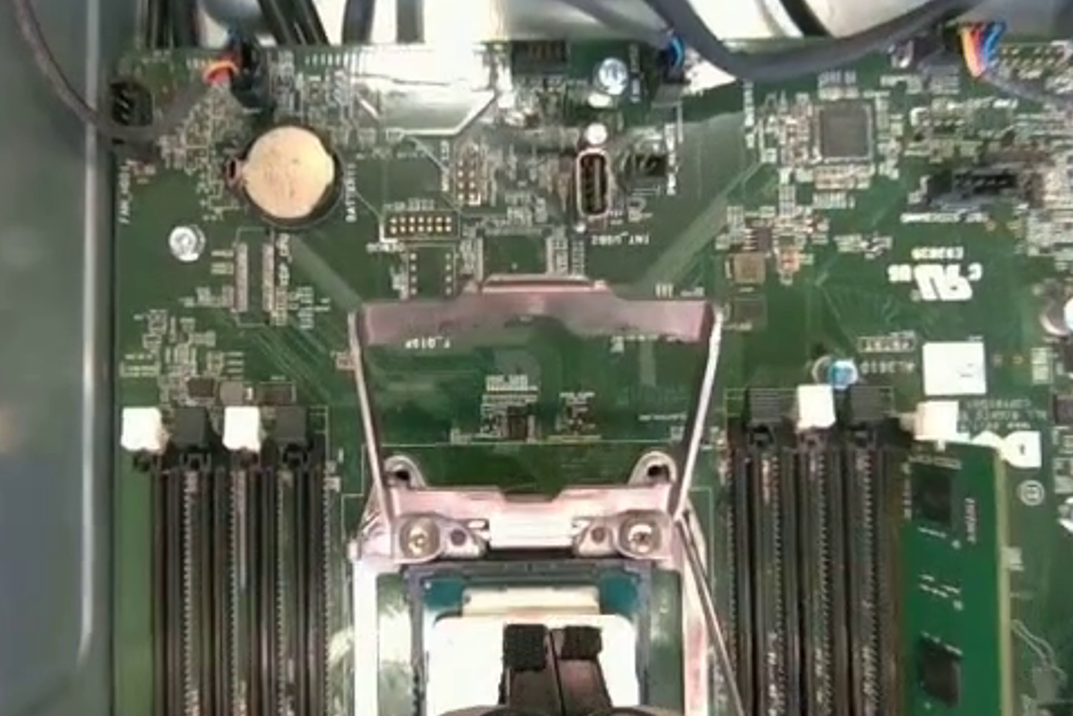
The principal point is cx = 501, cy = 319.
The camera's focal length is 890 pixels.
Input: What are the camera-frame x, y, z coordinates of the coin battery, in centimeters? The axes are x right, y down, z forward.
Output: [-4.6, -3.2, 19.1]
